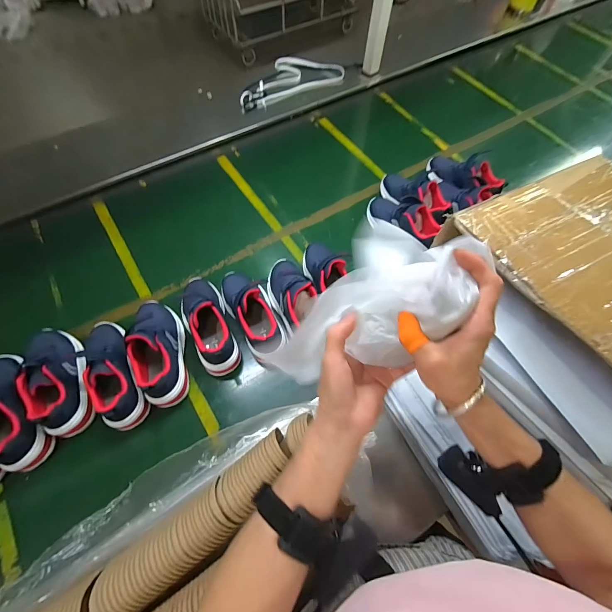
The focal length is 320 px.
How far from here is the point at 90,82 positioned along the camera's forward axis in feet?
6.29

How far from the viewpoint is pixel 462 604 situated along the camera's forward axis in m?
0.22

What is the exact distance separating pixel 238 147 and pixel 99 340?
0.67 metres

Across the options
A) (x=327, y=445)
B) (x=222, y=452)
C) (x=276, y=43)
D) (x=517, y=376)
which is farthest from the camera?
(x=276, y=43)

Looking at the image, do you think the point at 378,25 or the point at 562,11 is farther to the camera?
the point at 562,11

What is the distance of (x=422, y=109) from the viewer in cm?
122.5

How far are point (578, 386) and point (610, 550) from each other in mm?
182

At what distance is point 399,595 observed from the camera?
0.796 feet

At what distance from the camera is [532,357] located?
1.348 ft

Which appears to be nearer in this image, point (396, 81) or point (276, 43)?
point (396, 81)

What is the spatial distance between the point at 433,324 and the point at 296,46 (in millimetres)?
2658

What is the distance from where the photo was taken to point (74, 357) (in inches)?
24.04

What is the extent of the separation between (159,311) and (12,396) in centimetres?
26.2

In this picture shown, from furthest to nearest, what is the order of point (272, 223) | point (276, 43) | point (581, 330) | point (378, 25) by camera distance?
point (276, 43) → point (378, 25) → point (272, 223) → point (581, 330)

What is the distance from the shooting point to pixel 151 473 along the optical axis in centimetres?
44.4

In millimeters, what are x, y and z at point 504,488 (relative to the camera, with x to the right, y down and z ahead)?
(184, 170, 296)

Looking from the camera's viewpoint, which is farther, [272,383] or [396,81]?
[396,81]

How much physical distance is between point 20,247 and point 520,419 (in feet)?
3.51

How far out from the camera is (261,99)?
98.9 cm

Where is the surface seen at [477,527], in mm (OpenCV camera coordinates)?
(247, 319, 457)

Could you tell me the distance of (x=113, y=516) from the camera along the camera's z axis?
416 millimetres

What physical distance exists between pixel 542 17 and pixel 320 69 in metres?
1.12

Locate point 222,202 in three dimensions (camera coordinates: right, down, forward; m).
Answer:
(-0.240, -0.297, 0.911)
